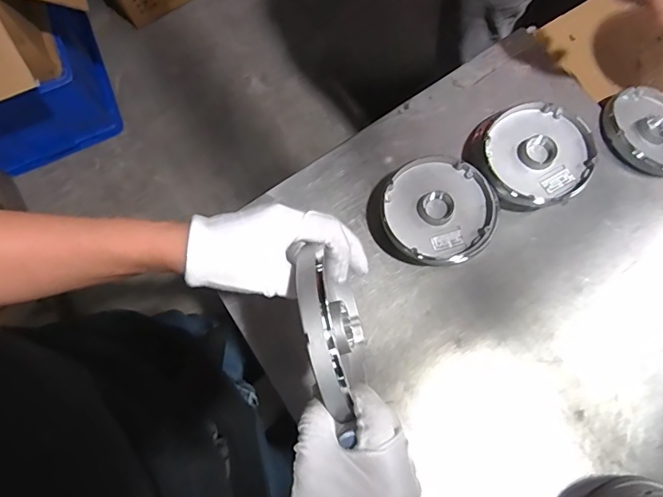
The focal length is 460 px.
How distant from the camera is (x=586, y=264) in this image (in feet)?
2.081

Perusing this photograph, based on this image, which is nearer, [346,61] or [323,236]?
[323,236]

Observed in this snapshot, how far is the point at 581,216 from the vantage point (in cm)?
65.1

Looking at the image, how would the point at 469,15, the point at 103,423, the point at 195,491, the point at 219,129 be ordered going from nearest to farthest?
the point at 103,423 → the point at 195,491 → the point at 469,15 → the point at 219,129

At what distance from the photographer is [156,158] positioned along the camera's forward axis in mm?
1577

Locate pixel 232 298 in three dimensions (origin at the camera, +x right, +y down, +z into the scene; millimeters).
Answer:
(-136, 68, 634)

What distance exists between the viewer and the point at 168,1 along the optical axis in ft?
5.507

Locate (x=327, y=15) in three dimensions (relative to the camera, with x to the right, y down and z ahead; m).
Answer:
(-0.013, -0.852, 1.695)

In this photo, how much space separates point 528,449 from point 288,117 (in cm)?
129.5

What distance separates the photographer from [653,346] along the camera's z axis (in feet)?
1.962

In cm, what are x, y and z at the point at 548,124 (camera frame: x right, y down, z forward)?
(29.6, -17.0, 63.3)

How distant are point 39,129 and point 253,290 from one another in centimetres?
144.9

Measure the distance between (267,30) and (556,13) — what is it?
1.164 metres

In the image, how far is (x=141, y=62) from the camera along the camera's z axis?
1662 millimetres

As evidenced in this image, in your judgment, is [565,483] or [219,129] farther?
[219,129]

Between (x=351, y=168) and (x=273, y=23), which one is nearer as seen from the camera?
(x=351, y=168)

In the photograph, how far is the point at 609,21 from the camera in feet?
2.447

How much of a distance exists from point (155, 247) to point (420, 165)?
398 mm

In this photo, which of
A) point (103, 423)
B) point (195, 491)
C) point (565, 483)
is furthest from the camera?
point (565, 483)

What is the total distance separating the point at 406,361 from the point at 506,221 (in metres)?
0.239

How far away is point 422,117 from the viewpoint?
69.9 cm

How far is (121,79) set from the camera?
163.0 cm

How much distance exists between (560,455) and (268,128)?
1311 mm
